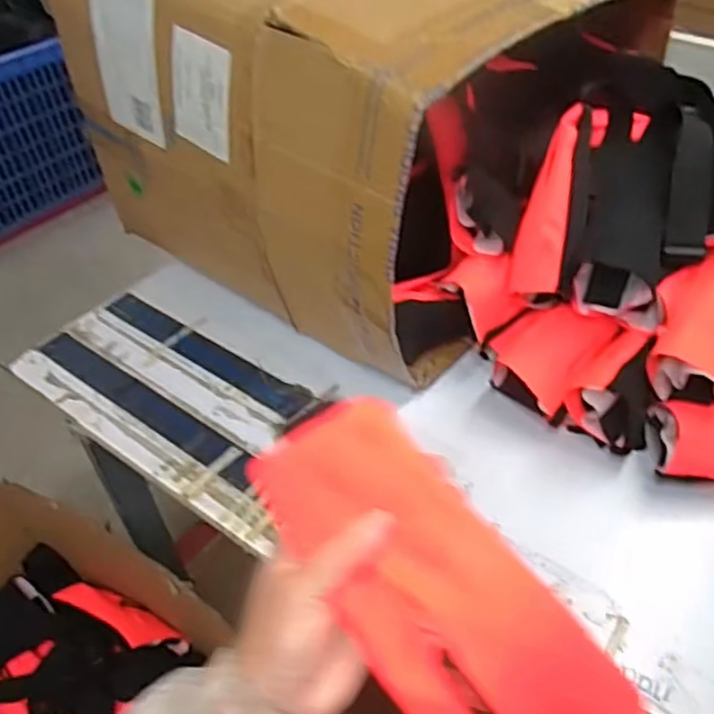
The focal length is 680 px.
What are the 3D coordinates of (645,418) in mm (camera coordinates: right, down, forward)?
(287, 62, 644)

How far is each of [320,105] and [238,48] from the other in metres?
0.099

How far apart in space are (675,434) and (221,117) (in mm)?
509

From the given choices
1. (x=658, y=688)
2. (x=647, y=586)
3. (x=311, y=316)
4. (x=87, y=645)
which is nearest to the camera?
(x=658, y=688)

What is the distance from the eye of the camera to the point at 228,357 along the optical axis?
31.33 inches

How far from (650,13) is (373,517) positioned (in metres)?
0.748

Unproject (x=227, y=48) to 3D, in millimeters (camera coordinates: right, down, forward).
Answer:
(-109, -265, 614)

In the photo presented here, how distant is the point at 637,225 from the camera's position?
689 millimetres

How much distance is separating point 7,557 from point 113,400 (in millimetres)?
469

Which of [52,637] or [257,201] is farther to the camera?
[52,637]

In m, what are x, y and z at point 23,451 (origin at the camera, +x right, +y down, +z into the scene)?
(-0.834, 0.246, 1.776)

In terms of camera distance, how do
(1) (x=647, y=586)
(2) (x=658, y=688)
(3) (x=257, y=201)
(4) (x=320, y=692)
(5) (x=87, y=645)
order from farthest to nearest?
(5) (x=87, y=645)
(3) (x=257, y=201)
(1) (x=647, y=586)
(2) (x=658, y=688)
(4) (x=320, y=692)

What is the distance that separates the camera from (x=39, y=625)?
1039mm

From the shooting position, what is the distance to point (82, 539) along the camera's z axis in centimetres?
106.7

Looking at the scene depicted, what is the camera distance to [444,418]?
712 millimetres

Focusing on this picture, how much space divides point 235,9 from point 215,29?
24mm

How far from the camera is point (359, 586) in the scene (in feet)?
1.094

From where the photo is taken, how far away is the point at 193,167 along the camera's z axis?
0.703 meters

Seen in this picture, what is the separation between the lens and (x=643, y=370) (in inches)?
24.56

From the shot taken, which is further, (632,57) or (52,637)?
(52,637)

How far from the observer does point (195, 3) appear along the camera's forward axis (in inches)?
24.37

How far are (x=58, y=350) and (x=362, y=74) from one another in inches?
19.63

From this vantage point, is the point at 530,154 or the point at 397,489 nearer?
the point at 397,489
